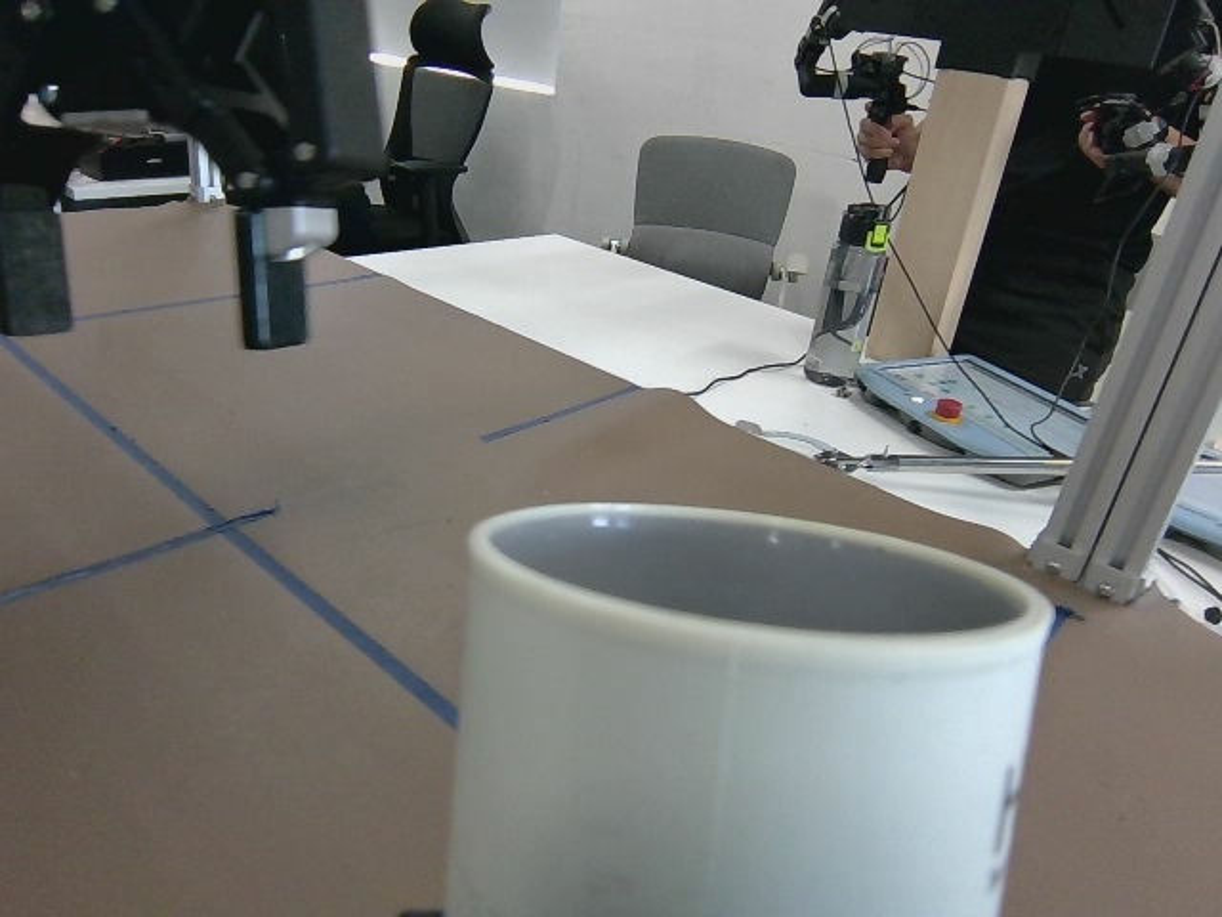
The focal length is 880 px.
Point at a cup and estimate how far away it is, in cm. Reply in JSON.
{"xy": [732, 715], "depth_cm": 10.6}
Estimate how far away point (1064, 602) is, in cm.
56.5
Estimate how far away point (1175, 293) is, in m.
0.50
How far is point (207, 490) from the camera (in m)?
0.58
